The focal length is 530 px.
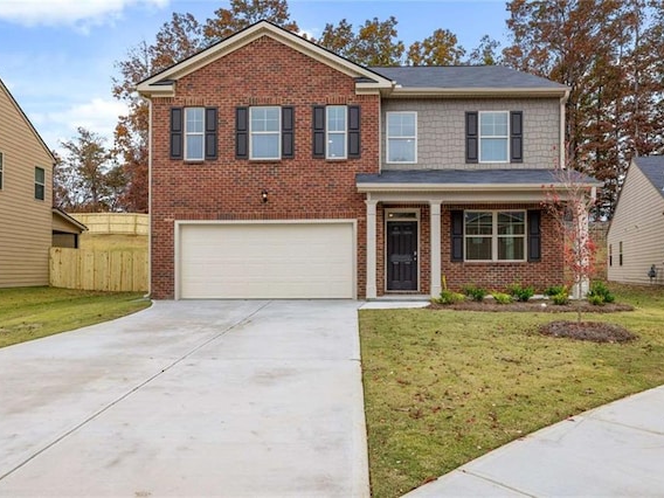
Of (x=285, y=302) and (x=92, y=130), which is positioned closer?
(x=285, y=302)

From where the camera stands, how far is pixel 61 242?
2317 centimetres

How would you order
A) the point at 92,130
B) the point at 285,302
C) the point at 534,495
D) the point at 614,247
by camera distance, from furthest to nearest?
the point at 92,130, the point at 614,247, the point at 285,302, the point at 534,495

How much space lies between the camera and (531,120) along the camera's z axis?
47.7 ft

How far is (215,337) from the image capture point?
8185 mm

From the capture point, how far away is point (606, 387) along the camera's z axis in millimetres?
5028

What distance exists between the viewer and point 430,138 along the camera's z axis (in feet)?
48.0

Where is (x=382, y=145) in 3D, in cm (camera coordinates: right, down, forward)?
(140, -285, 1467)

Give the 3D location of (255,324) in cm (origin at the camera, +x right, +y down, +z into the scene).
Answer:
(-135, 133, 948)

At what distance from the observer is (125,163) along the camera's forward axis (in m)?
33.7

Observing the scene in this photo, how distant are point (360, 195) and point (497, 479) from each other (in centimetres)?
1106

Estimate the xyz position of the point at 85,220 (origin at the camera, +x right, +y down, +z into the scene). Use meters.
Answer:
(-13.67, -1.59, 29.98)

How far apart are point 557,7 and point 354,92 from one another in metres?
21.6

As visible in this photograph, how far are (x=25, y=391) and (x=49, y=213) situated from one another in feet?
56.9

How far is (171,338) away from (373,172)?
7.55 m

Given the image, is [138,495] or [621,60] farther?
[621,60]

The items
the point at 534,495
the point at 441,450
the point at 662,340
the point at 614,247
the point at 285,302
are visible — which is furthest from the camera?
the point at 614,247

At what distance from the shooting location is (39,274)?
762 inches

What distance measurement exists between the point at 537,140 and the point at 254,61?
26.1ft

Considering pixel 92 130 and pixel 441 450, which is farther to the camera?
pixel 92 130

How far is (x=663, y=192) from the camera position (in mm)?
18631

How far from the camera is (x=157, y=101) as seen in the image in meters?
14.3

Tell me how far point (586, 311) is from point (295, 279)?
7.05 m
